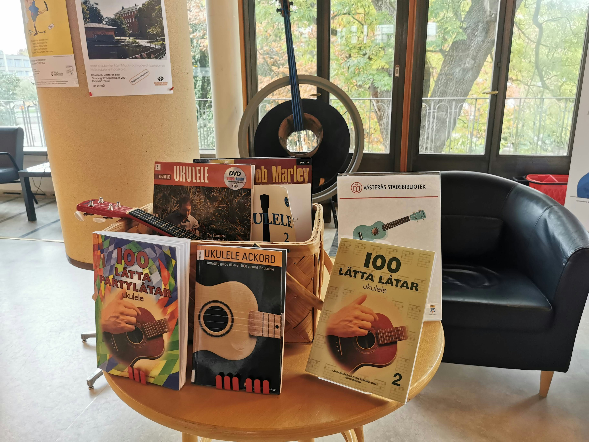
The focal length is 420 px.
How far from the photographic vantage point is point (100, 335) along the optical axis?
750mm

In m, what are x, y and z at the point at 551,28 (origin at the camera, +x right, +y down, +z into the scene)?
(2.24, -1.68, 3.62)

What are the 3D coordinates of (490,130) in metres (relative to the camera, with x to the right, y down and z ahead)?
(1.84, -0.85, 3.89)

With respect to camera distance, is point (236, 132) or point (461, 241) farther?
point (236, 132)

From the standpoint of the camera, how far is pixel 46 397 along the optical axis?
170 centimetres

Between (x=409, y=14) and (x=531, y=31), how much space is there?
1064 millimetres

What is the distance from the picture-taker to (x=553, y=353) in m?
1.55

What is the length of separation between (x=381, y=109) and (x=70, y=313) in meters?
3.18

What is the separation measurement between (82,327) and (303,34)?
10.4ft

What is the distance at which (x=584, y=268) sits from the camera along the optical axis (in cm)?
144

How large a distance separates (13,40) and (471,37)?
504 centimetres

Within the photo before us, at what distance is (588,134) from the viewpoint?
2.96 meters

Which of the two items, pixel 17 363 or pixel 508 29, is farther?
pixel 508 29

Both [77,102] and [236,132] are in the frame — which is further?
[236,132]

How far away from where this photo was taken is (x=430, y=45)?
3.83 metres

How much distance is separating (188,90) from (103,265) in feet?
4.58

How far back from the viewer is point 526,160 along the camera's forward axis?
3875 mm

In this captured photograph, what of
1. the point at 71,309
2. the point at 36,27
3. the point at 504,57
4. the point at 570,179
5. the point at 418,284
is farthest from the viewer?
the point at 504,57

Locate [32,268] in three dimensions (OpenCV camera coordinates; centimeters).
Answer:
(-188, 34, 298)

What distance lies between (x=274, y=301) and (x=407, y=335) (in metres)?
0.23

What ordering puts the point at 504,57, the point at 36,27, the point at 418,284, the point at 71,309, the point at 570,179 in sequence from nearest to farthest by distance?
the point at 418,284 < the point at 36,27 < the point at 71,309 < the point at 570,179 < the point at 504,57

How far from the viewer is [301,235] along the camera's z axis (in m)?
0.98

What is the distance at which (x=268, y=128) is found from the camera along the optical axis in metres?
2.88
